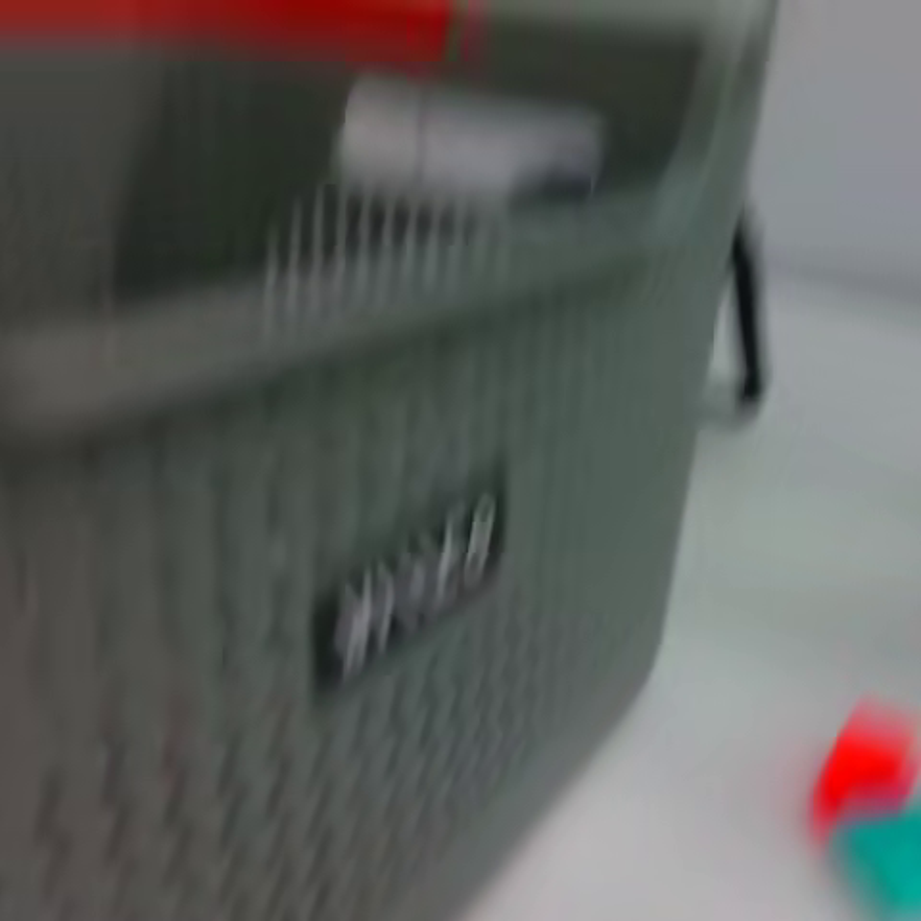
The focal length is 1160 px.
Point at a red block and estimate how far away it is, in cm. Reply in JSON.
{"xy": [873, 762], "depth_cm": 36.5}
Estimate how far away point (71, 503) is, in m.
0.15
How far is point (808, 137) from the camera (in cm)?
91.0
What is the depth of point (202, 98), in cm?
43.5
